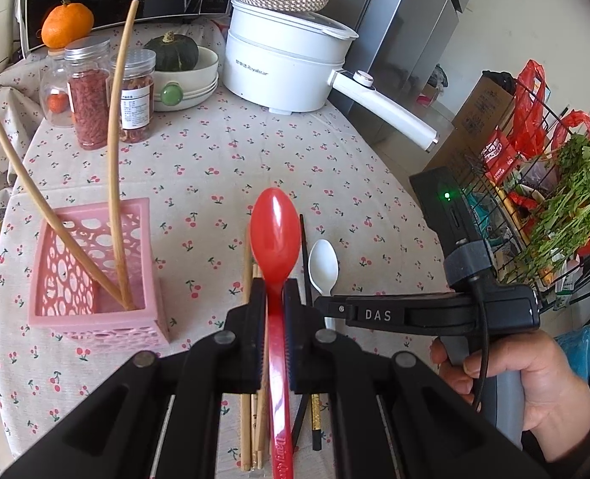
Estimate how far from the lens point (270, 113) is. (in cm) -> That's 41.7 centimeters.
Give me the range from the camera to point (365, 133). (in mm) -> About 831 millimeters from the camera.
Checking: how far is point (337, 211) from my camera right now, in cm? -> Around 33.1 centimeters.
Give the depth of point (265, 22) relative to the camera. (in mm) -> Roughly 279 millimeters from the viewpoint.
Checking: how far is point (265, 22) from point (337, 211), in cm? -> Around 29.8 centimeters.
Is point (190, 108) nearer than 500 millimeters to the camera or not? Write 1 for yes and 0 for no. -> 1
